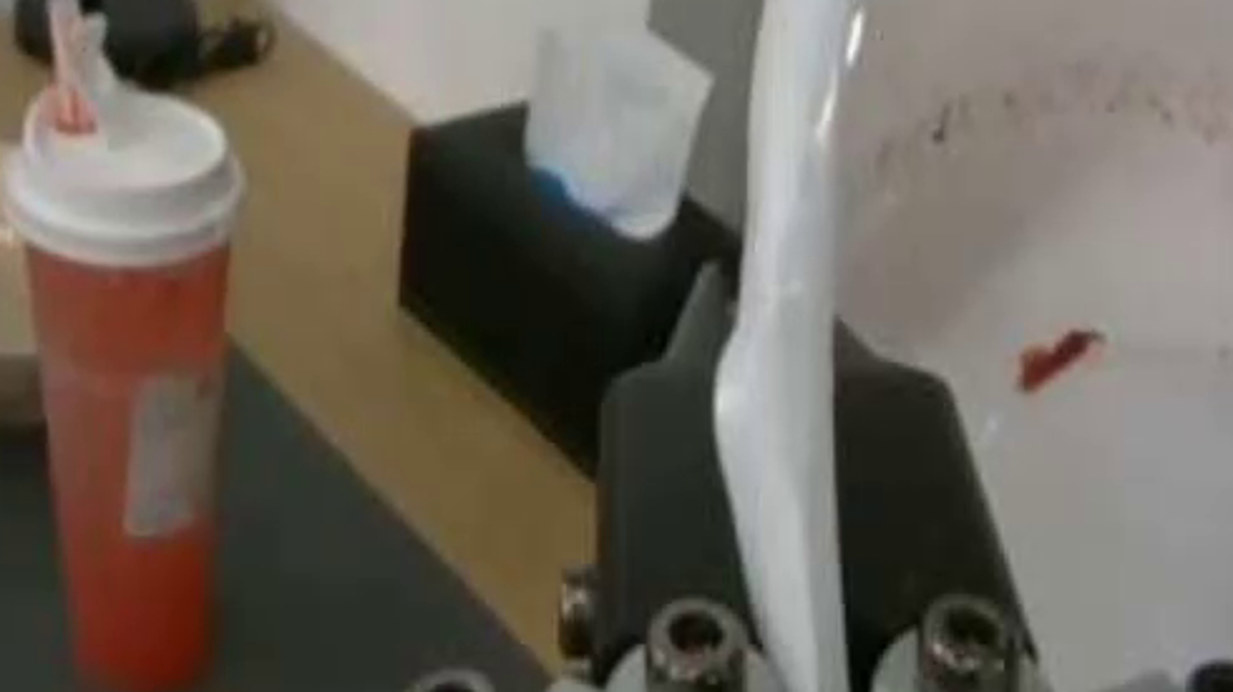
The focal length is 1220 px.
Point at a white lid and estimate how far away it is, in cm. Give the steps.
Location: (142, 187)
Edge pixels: (15, 152), (235, 207)
Apparent size = √((235 − 15)² + (207 − 152)²) = 227 px
True size ≈ 8.2 cm
Distance = focal length × true size / apparent size = 1220 × 8.2 / 227 = 44.1 cm
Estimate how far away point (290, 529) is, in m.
0.646
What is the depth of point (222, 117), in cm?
98.0
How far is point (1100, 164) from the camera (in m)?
0.197
